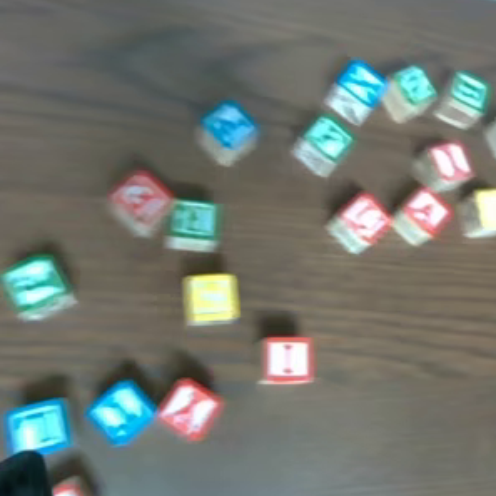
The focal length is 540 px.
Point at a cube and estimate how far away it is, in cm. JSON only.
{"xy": [224, 131], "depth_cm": 38.9}
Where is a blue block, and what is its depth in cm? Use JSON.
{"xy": [35, 423], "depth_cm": 32.4}
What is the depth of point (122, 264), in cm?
38.4
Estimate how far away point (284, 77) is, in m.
0.44
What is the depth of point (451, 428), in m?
0.42
